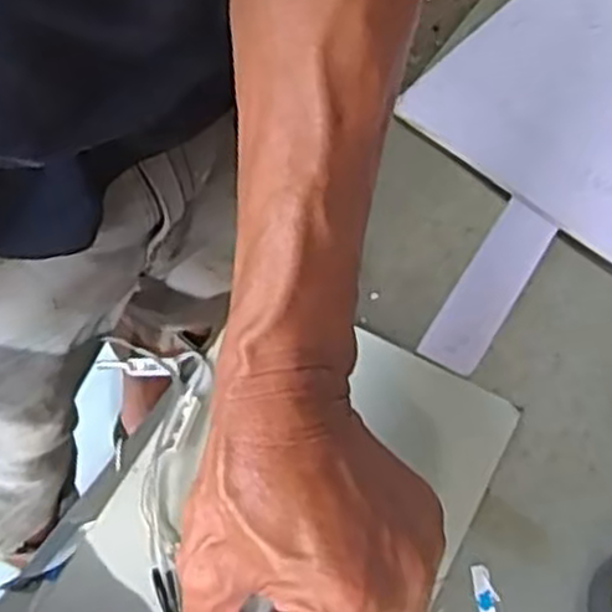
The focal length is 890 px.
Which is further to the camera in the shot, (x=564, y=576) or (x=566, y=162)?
(x=566, y=162)

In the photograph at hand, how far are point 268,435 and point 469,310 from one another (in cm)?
15.8

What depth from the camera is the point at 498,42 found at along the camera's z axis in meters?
0.500

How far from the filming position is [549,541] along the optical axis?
0.380 metres

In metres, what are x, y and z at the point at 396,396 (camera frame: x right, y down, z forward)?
(0.041, 0.041, 0.407)

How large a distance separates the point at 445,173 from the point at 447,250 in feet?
0.160

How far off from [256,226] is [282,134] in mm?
34

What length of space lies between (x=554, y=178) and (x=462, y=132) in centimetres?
5.6

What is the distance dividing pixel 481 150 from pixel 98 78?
220 millimetres

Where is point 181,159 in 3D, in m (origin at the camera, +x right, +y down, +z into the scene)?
(-0.069, -0.082, 0.493)

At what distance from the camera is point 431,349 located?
0.418 meters

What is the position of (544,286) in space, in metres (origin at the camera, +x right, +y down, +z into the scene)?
(0.116, -0.010, 0.434)

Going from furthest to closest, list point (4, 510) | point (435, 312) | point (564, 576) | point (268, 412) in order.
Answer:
point (4, 510)
point (435, 312)
point (564, 576)
point (268, 412)

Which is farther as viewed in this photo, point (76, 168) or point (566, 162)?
point (566, 162)

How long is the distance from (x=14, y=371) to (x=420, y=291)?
0.243 m

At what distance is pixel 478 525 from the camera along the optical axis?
0.382 m

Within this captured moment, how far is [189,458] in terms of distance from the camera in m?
0.391

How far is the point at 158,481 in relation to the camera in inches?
15.08

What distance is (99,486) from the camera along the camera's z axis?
39.4 cm

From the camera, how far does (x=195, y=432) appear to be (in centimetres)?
39.7

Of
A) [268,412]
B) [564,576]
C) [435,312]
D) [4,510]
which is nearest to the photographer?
[268,412]

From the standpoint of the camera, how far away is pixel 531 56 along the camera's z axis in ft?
1.618

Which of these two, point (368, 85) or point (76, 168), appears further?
point (76, 168)
